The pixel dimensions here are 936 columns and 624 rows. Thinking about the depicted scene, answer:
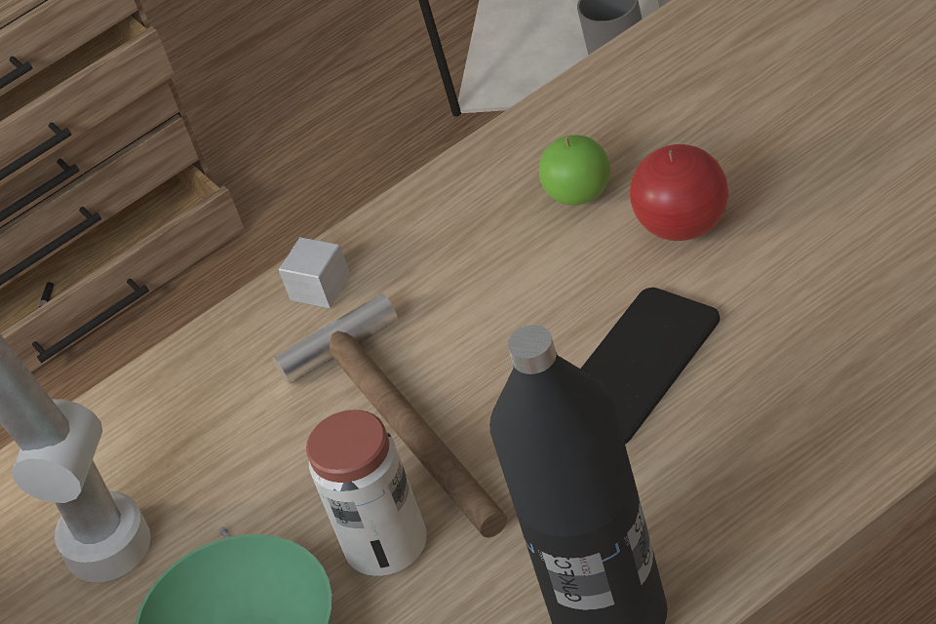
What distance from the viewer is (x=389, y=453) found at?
1830 millimetres

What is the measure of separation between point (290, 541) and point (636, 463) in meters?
0.282

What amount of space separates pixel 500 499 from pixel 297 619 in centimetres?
18.9

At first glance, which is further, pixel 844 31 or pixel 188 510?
pixel 844 31

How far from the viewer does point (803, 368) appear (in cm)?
195.4

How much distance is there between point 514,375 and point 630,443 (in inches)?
13.14

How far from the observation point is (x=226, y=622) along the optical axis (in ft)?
6.225

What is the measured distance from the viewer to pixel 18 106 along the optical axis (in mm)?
3123

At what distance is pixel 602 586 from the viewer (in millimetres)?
1731

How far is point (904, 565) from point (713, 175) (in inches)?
31.25

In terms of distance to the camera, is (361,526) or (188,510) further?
(188,510)

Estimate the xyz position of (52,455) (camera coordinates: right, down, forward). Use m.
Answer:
(-0.320, 0.111, 1.856)

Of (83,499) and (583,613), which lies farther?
(83,499)

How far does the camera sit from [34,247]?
3156 millimetres

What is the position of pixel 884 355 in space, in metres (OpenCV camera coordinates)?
(0.336, 0.035, 1.944)

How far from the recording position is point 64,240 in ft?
10.285

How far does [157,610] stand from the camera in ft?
6.172
